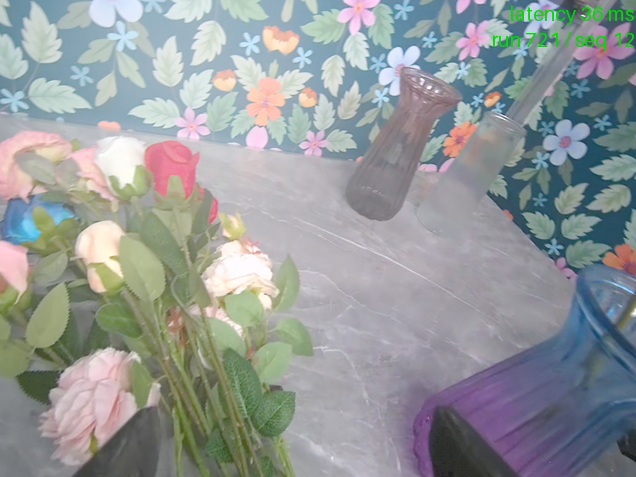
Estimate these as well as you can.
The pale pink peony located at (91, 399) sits 20cm from the gripper's fingertips.
